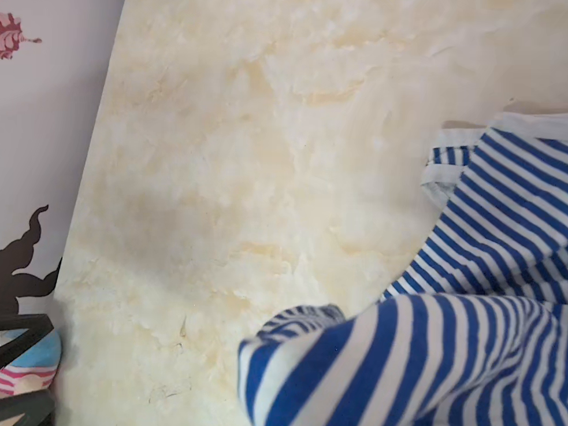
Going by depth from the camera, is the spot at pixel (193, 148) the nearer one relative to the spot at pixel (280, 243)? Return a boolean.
False
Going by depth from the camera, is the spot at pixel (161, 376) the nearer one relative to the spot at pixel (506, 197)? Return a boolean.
False
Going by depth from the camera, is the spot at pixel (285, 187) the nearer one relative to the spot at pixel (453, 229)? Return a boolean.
False
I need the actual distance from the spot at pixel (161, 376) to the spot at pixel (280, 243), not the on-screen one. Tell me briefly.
They're about 20.0 cm apart.
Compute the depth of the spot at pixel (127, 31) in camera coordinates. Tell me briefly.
58.5 cm from the camera.
